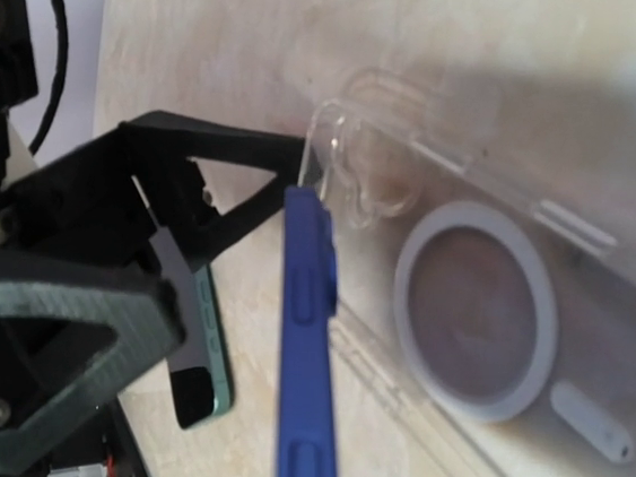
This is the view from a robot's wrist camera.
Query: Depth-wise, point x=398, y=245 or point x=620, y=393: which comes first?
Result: Point x=620, y=393.
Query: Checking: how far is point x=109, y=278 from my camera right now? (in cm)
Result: 12.0 cm.
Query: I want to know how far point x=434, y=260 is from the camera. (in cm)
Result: 15.8 cm.
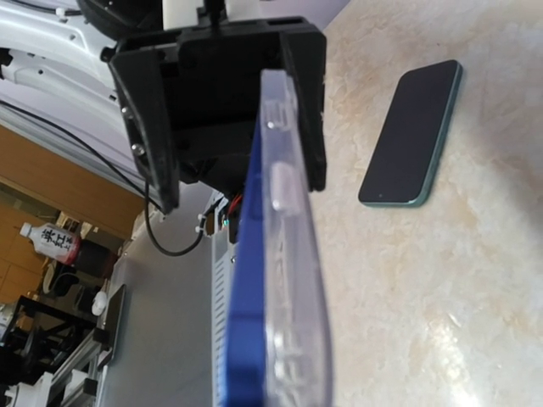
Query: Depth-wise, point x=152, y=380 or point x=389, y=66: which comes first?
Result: Point x=389, y=66.
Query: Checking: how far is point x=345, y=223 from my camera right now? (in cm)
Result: 39.7 cm.
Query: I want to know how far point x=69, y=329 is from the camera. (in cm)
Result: 330.8 cm.
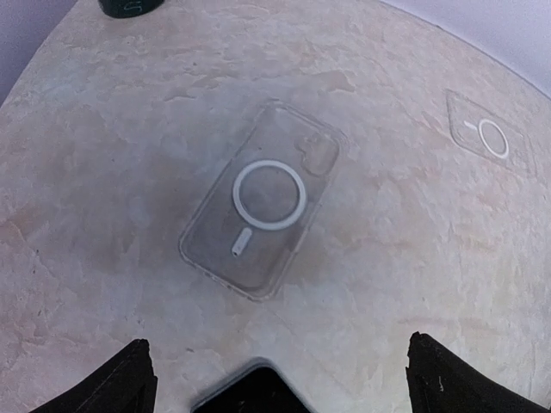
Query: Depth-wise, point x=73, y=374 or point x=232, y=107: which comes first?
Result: Point x=73, y=374.
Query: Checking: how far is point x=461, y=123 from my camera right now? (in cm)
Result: 29.6 cm.
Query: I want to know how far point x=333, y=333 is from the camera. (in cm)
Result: 20.5 cm.
